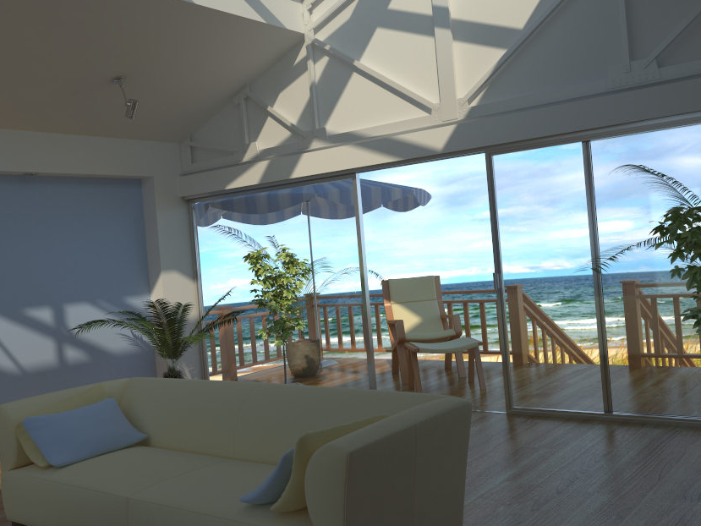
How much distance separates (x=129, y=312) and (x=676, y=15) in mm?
5088

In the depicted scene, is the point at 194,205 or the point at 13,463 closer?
the point at 13,463

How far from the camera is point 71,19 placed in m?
5.30

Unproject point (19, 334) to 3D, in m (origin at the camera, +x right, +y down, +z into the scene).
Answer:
(-2.83, 0.61, 6.52)

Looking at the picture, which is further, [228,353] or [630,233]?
[228,353]

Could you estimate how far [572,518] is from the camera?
3427 mm

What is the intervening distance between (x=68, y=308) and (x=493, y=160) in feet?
13.2

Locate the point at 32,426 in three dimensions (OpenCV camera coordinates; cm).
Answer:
(-160, 83, 387)

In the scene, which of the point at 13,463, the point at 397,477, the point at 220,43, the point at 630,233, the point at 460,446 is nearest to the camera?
the point at 397,477

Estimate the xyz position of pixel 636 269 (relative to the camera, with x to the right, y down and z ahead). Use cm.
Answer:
(191, 4, 494)

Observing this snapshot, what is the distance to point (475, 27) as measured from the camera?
5.60 m

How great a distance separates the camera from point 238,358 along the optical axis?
746 cm

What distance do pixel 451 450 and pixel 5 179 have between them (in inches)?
197

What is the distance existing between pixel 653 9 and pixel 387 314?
4075mm

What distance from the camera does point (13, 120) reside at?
6.23m

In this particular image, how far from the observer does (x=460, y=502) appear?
126 inches

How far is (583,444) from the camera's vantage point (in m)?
4.61

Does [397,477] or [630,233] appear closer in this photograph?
[397,477]

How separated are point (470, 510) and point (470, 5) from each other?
147 inches

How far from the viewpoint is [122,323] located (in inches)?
253

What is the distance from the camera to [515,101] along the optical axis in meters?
5.38

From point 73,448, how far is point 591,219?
3.52 m

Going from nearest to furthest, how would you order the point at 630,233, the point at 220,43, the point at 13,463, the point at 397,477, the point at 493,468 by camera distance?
the point at 397,477, the point at 13,463, the point at 493,468, the point at 630,233, the point at 220,43
